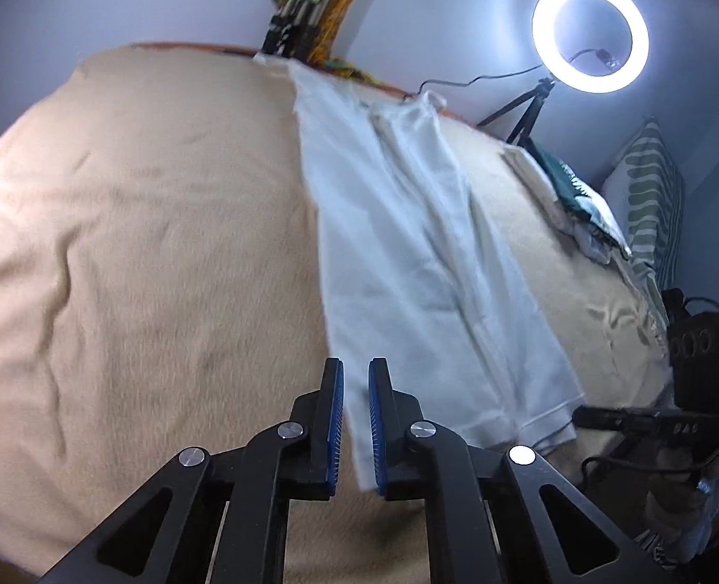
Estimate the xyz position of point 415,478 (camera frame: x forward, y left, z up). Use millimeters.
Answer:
(65, -13, -44)

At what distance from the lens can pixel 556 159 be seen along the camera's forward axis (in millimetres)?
444

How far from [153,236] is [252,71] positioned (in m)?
0.28

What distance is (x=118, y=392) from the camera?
9.8cm

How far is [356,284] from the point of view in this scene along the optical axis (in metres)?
0.18

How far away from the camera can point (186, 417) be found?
0.353 ft

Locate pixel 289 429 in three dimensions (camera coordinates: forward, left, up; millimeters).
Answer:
(76, 18, -35)

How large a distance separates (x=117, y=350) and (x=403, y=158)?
0.26m

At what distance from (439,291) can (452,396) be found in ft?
0.23

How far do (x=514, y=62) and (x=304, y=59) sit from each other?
0.39 meters

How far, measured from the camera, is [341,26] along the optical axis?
374mm

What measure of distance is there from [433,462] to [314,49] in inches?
19.62

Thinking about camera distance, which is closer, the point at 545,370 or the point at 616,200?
the point at 545,370

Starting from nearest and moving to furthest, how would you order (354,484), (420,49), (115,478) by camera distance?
(115,478), (354,484), (420,49)

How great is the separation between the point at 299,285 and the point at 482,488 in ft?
0.43

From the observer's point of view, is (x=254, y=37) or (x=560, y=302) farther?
(x=254, y=37)

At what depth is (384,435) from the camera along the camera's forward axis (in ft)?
0.25

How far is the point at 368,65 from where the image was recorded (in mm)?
440

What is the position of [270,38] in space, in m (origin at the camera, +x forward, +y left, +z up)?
(0.333, 0.125, 0.357)

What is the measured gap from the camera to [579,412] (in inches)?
7.11

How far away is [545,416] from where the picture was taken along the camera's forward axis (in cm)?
17.9

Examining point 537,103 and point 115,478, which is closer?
point 115,478

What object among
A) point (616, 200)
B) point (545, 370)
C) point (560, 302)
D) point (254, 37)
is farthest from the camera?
point (616, 200)
